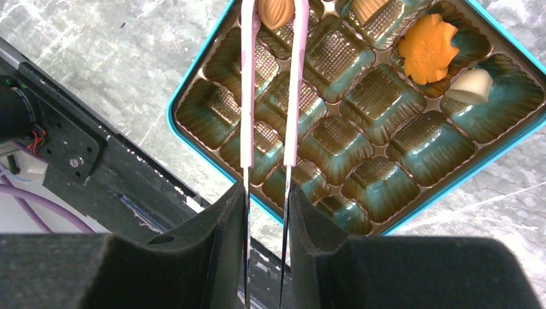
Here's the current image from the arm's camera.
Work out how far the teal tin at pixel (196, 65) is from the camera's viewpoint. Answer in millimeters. Approximately 189mm.
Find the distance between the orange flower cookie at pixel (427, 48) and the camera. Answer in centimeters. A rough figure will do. Approximately 18cm.
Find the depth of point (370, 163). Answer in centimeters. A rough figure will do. Approximately 24cm.
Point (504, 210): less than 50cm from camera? Yes.
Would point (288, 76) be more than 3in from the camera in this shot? Yes.
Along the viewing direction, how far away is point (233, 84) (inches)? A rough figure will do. Approximately 9in.
